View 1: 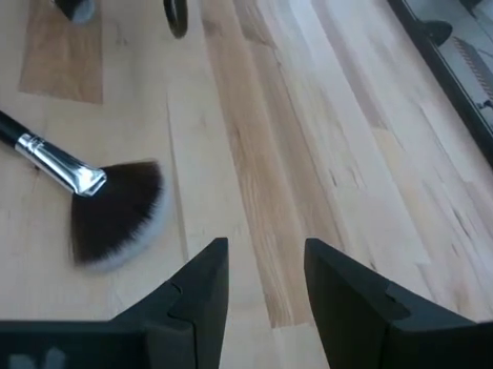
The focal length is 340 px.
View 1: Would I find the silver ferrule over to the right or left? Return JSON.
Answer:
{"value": "left"}
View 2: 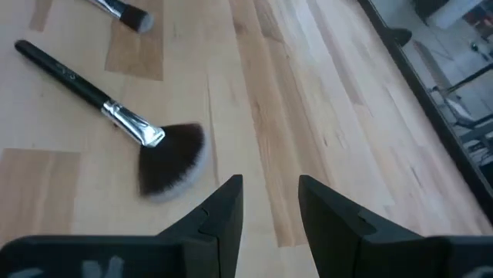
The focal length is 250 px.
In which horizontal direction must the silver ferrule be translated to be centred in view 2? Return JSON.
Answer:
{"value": "right"}
